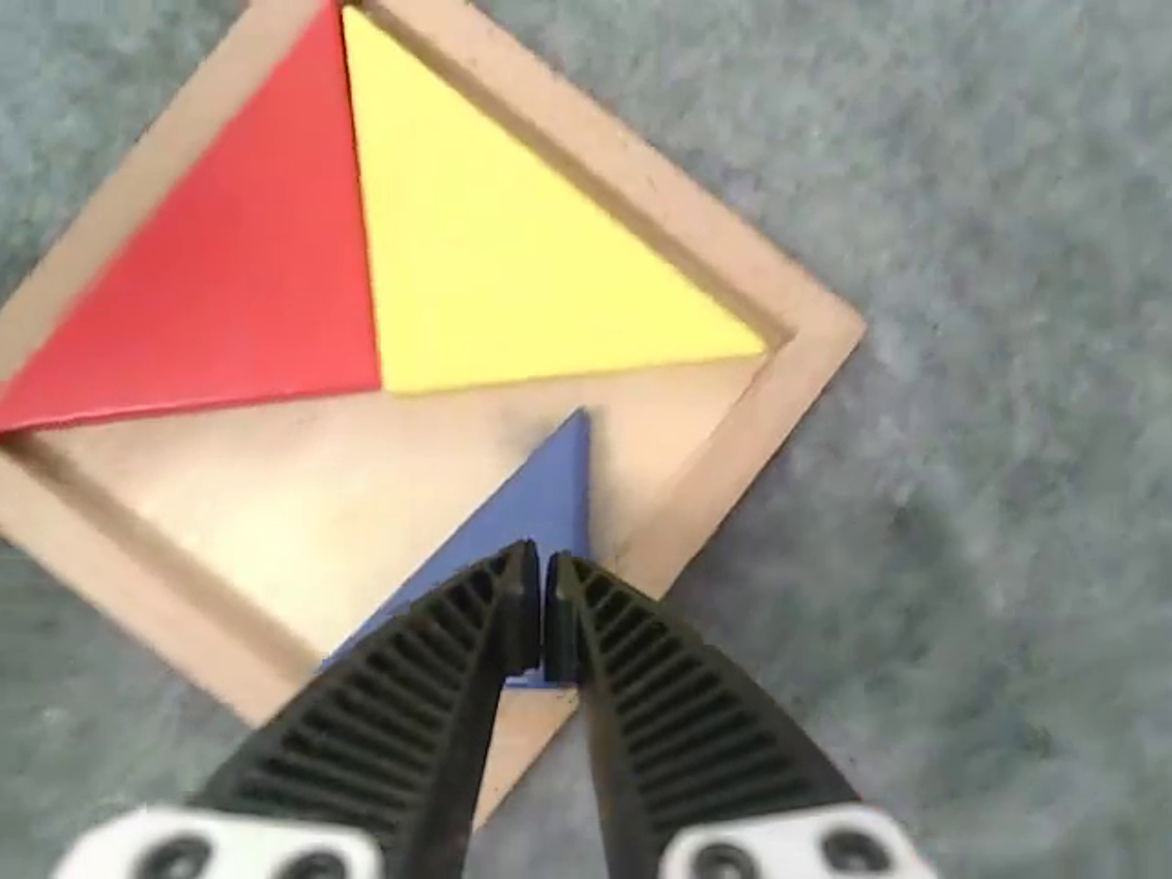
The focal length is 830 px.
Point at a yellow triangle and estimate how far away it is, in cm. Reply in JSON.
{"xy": [506, 279], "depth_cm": 15.7}
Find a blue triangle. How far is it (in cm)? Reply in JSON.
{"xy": [542, 502], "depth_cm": 15.4}
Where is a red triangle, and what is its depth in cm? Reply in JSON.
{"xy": [233, 301], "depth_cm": 15.3}
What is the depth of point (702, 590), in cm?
16.3
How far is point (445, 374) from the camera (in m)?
0.156
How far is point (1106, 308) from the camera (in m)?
0.166
